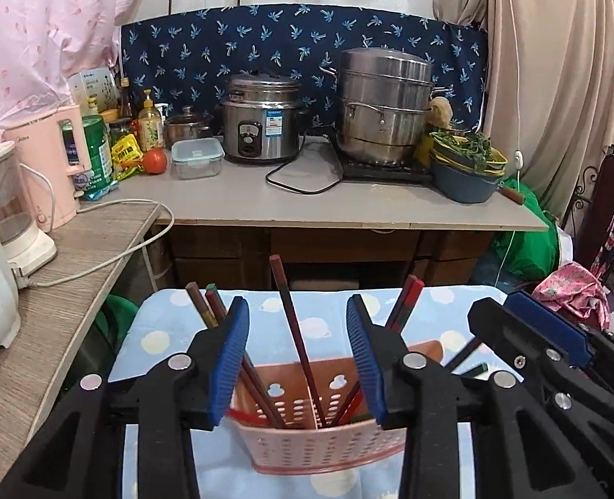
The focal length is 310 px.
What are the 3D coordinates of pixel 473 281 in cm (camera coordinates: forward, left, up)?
(104.9, -63.2, -13.1)

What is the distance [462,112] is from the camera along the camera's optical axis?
968 mm

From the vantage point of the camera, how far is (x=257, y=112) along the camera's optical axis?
785 millimetres

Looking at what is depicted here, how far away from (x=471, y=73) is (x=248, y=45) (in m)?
0.839

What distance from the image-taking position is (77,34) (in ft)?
1.882

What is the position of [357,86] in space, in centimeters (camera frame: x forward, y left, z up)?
(71.8, -13.6, 42.4)

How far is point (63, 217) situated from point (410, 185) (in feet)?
2.948

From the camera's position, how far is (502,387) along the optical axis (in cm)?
6.7

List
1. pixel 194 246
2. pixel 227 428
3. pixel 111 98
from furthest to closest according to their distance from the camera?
pixel 111 98 → pixel 194 246 → pixel 227 428

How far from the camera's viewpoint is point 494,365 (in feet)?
1.256

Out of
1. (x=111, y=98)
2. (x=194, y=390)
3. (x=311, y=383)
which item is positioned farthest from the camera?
(x=111, y=98)

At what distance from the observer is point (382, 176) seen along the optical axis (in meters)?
0.831

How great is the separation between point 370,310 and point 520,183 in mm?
1137

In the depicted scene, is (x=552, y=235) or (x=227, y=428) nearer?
(x=227, y=428)

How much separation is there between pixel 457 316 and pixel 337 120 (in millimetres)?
638

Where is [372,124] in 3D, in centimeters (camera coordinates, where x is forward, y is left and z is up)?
(75.4, -17.5, 32.6)

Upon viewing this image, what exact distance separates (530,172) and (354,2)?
3.470ft

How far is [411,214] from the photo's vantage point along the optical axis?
2.305 feet

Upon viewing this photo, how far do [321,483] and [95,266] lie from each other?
451mm

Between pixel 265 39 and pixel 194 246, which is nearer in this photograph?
pixel 194 246

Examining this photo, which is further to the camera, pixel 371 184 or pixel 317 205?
pixel 371 184

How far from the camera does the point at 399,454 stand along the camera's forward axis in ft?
0.948

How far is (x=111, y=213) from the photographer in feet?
1.859
